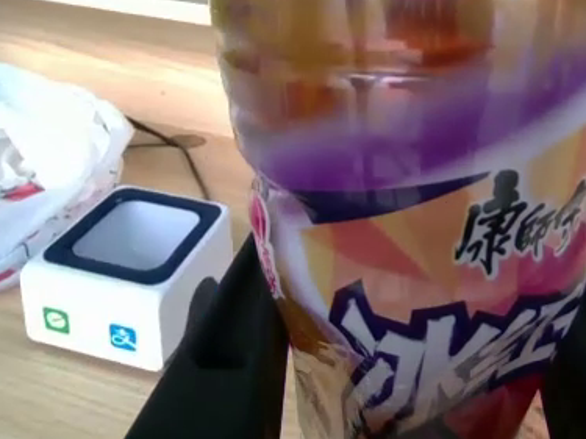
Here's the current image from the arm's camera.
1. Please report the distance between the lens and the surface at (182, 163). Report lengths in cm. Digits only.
64.0
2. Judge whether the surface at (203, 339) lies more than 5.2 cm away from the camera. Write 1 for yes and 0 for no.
1
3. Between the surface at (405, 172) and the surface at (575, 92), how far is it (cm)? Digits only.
2.3
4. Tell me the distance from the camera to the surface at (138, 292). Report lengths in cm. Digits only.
31.9
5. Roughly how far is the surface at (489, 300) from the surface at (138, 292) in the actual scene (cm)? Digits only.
27.8
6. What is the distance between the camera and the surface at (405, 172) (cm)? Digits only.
6.2
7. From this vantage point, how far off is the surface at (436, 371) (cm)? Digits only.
7.7
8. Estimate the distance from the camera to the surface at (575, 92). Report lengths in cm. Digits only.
5.8
